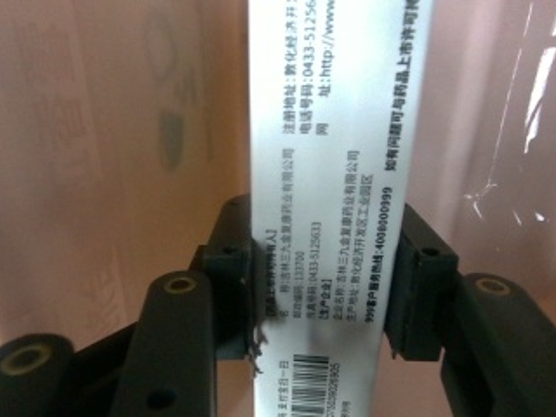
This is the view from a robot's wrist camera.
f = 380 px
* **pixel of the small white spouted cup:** no small white spouted cup in this image
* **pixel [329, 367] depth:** 91 mm
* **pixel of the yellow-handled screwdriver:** not in frame
